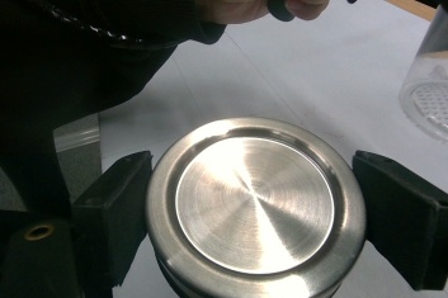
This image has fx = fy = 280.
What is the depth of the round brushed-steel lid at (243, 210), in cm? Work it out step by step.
Real span: about 6.1 cm
Edges: (147, 210), (363, 210)
Span in the image = 363 - 147 = 216 px
Distance from the camera = focal length * real span / span in the image = 280 * 6.1 / 216 = 7.9 cm
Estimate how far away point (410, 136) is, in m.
0.266
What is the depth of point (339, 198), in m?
0.080
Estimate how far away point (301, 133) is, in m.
0.094
